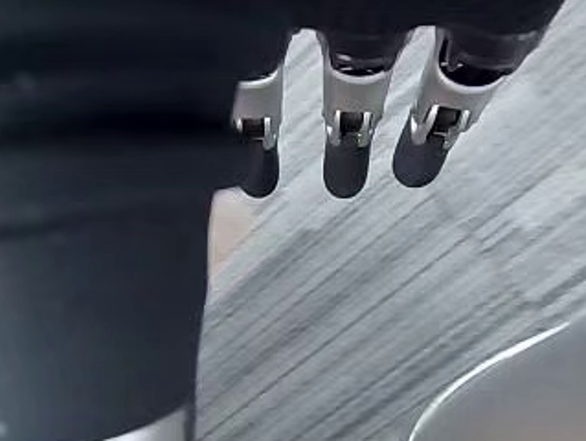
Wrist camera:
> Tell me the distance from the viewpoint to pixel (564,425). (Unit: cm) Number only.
17.8
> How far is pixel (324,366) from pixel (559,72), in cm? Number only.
38.8
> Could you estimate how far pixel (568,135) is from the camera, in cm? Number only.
58.3
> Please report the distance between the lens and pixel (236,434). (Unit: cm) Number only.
61.8
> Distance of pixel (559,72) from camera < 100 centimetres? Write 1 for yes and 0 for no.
1
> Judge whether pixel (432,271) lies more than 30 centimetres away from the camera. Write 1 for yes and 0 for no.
1
